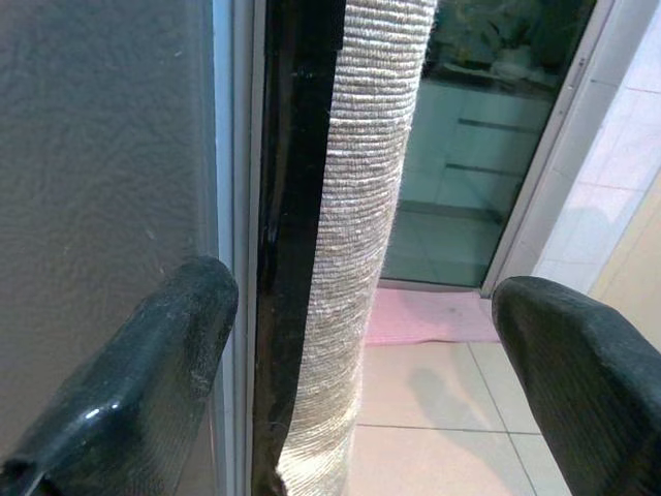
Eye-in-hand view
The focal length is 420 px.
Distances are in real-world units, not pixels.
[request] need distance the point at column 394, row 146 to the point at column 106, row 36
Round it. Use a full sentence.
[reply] The 3D distance between the point at column 394, row 146 and the point at column 106, row 36 comes to 6 centimeters.
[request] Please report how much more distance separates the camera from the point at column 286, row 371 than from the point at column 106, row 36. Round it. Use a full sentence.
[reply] The point at column 286, row 371 is more remote from the camera than the point at column 106, row 36 by 4 centimeters.
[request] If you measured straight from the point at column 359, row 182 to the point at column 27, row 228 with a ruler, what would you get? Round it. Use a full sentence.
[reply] The estimated distance from the point at column 27, row 228 to the point at column 359, row 182 is 8 centimeters.
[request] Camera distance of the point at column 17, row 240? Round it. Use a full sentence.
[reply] Measured from the camera, the point at column 17, row 240 is 10 centimeters away.
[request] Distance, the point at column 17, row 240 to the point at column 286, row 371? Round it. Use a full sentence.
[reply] Going straight from the point at column 17, row 240 to the point at column 286, row 371 covers 8 centimeters.
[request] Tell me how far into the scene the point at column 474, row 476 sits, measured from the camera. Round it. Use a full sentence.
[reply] Along the camera's viewing axis, the point at column 474, row 476 is 95 centimeters out.
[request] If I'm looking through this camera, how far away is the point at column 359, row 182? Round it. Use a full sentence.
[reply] The distance from the camera to the point at column 359, row 182 comes out to 10 centimeters.
